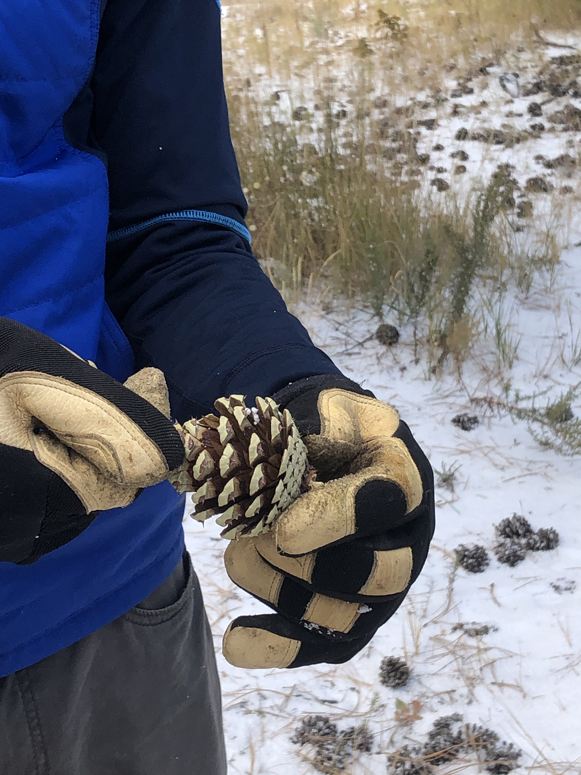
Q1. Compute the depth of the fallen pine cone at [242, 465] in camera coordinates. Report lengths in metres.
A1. Looks like 0.397 m.

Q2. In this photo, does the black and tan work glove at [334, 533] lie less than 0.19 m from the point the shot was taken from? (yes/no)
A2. no

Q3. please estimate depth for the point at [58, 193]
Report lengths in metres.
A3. The camera is 0.458 m from the point at [58, 193].

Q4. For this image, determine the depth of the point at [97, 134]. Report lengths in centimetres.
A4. Roughly 52.5 cm from the viewpoint.

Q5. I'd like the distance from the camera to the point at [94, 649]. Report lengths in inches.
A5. About 19.4 in from the camera.

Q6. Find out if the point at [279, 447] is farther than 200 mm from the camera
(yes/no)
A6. yes

